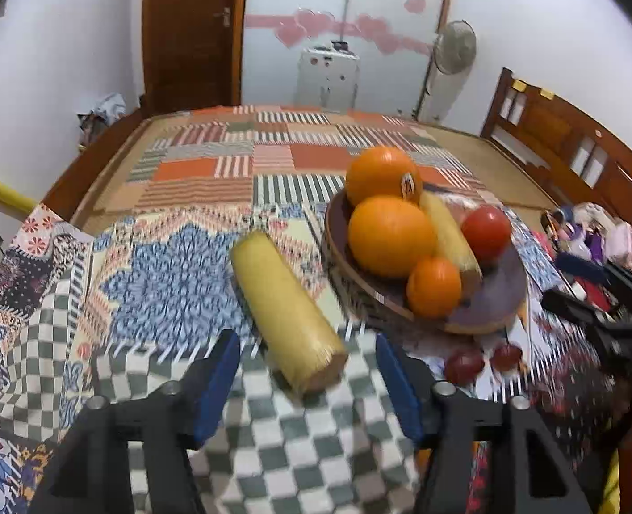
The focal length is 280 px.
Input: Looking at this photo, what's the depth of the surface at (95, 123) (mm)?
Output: 1100 millimeters
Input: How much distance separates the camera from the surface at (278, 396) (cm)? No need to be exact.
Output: 14 centimeters
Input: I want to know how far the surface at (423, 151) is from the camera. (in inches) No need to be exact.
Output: 37 inches
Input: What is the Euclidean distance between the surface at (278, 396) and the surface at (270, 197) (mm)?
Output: 510 millimeters
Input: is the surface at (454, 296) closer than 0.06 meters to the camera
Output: No
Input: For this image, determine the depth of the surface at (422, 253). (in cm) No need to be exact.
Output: 18 centimeters
